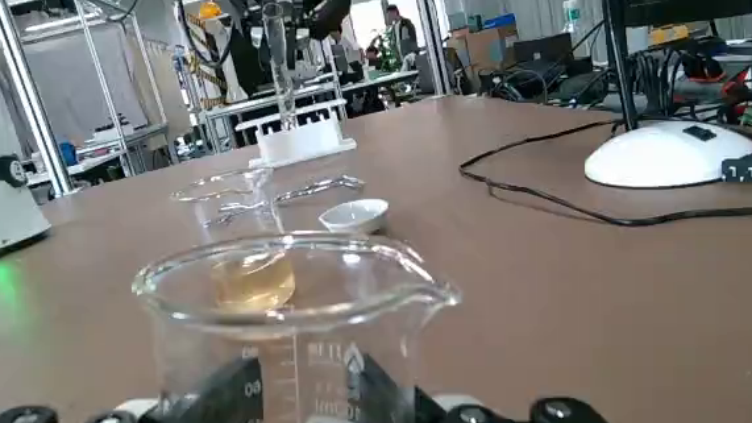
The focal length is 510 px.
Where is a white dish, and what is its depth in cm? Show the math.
Location: (356, 216)
Edges: (320, 216), (385, 216)
Apparent span = 385 - 320 = 65 px
True span: about 6.5 cm
Distance from the camera = focal length * true span / apparent span = 510 * 6.5 / 65 = 51.0 cm
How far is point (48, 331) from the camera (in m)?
0.446
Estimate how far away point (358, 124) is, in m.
1.338
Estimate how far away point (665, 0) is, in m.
1.027
